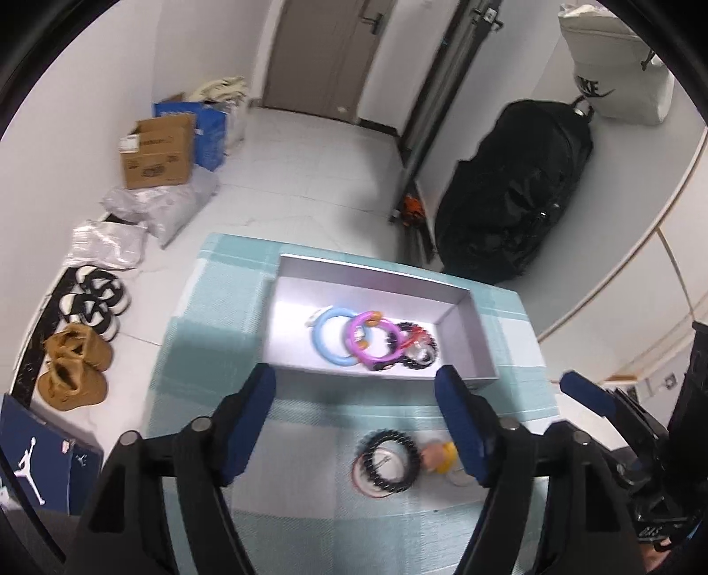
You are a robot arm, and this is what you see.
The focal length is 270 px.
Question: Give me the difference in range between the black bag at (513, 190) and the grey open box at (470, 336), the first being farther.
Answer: 0.151m

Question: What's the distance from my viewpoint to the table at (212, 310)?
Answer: 0.225m

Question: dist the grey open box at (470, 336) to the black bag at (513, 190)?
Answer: 0.322m

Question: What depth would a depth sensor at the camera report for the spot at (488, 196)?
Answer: 0.444m

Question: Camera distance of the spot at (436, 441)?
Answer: 0.210m

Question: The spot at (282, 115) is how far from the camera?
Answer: 1.770m

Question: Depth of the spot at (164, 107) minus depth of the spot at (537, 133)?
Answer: 0.352m

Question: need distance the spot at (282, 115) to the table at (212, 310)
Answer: 2.204m

